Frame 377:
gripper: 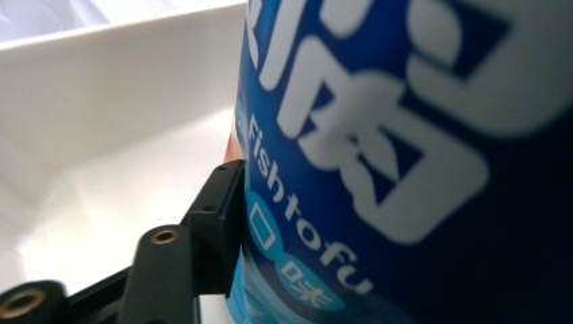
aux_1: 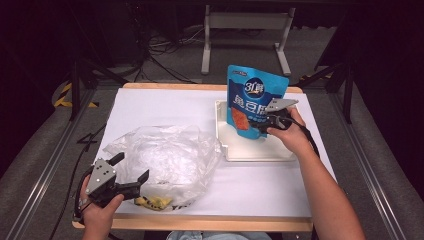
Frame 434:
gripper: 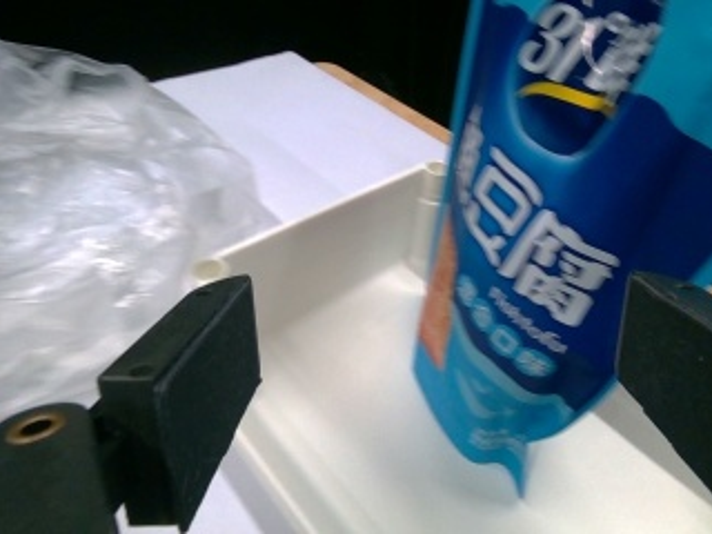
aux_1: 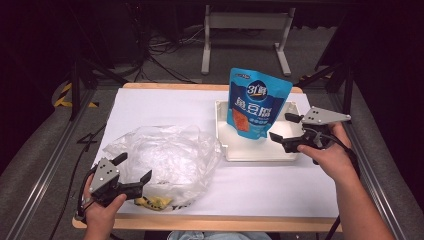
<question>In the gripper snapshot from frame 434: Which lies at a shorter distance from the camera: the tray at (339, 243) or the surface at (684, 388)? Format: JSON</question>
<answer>{"value": "surface at (684, 388)"}</answer>
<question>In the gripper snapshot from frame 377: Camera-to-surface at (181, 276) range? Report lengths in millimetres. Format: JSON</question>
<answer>{"value_mm": 61}</answer>
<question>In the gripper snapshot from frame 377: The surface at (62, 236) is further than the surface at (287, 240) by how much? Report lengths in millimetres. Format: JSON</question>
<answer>{"value_mm": 91}</answer>
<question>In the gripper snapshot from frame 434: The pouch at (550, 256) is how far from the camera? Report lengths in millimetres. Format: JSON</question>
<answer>{"value_mm": 161}</answer>
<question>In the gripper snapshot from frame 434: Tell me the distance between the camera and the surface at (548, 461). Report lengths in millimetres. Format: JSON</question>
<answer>{"value_mm": 270}</answer>
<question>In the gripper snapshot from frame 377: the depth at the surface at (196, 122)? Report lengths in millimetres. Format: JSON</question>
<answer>{"value_mm": 217}</answer>
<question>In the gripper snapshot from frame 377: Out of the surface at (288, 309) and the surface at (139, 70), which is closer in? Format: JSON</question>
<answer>{"value": "surface at (288, 309)"}</answer>
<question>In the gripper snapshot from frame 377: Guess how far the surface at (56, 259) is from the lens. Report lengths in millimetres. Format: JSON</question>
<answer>{"value_mm": 152}</answer>
